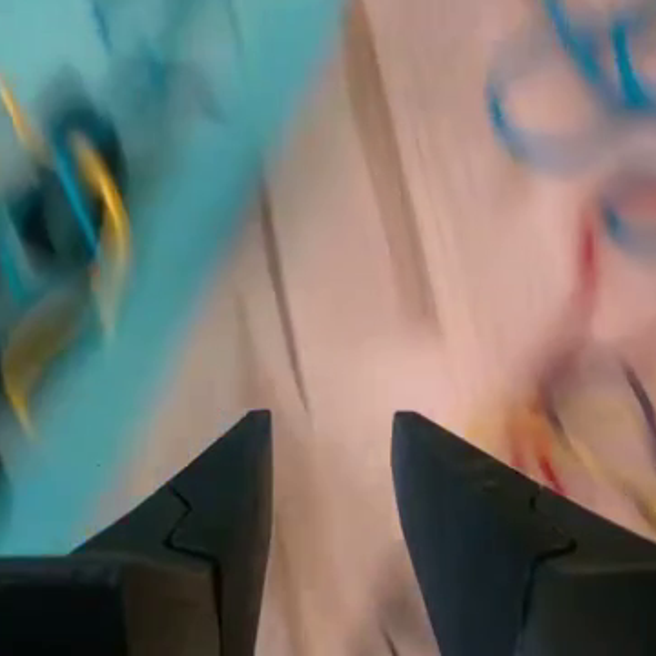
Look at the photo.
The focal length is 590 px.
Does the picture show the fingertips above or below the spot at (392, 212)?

below

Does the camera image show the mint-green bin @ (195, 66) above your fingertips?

yes

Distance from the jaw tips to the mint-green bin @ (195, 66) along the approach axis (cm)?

approximately 11.7 cm

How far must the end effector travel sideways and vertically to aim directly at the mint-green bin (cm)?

left by 3.9 cm / up by 7.2 cm

